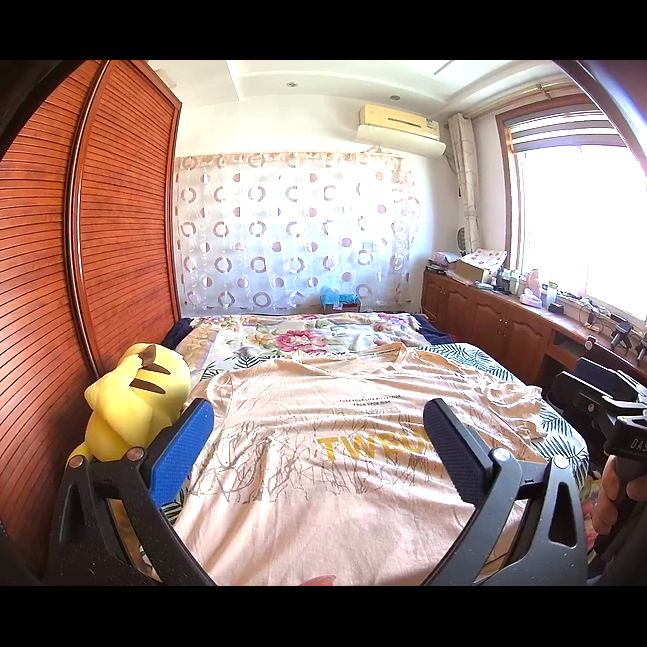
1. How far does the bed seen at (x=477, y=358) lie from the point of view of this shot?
20.8 inches
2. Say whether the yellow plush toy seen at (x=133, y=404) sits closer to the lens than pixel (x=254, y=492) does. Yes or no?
no
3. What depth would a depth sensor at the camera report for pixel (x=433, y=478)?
9.7 inches
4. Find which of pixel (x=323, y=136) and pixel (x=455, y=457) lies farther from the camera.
pixel (x=323, y=136)
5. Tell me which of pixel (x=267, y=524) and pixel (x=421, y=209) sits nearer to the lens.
pixel (x=267, y=524)
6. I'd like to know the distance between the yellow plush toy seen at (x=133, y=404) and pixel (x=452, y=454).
22.1 inches
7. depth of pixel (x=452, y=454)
3.0 inches
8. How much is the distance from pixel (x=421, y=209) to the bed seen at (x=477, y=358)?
80.0 inches
